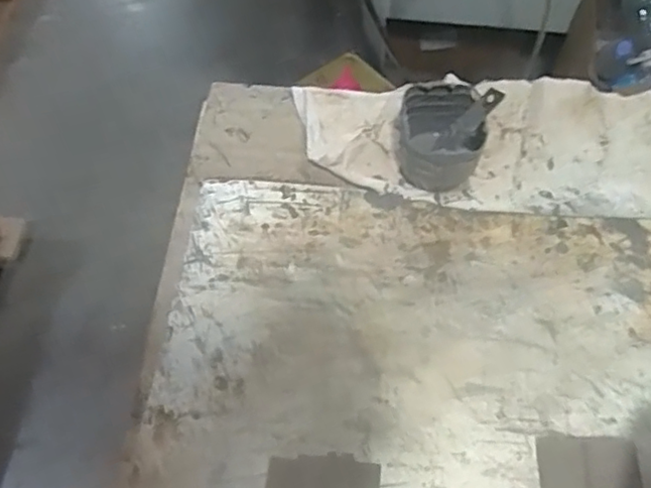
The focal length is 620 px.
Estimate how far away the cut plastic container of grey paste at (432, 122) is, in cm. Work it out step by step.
Endpoints: (440, 83), (440, 193)
Physical span ≈ 8.4 cm
Span in pixels = 193 − 83 = 110 px
Distance from the camera = focal length × physical span / span in pixels = 620 × 8.4 / 110 = 47.3 cm
